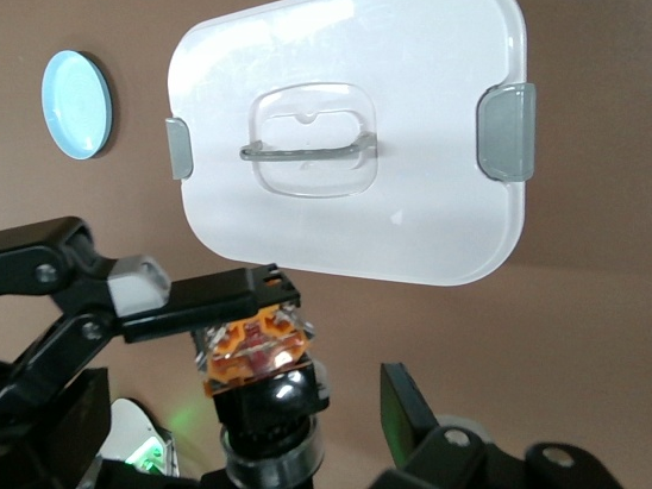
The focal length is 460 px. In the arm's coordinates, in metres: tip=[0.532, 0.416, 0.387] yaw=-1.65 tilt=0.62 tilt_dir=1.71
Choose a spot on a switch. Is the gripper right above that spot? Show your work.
Switch: pixel (255, 349)
Spot straight below the gripper: (244, 372)
Gap right in the image ≈ 0.006 m
Gap up in the image ≈ 0.012 m
Image right, in the arm's axes = (cos(yaw), sin(yaw)) = (cos(-1.65), sin(-1.65)) = (-0.079, -0.997)
Image up, in the arm's axes = (-sin(yaw), cos(yaw)) = (0.997, -0.079)
Move = gap right × image right + gap up × image up = 0.006 × (-0.079, -0.997) + 0.012 × (0.997, -0.079) = (0.011, -0.007) m
New position = tip + move = (0.532, 0.416) + (0.011, -0.007) = (0.543, 0.409) m
Distance to move = √(0.011² + (-0.007)²) = 0.013 m
Lined up (within 0.02 m)? 0.013 < 0.02, so yes
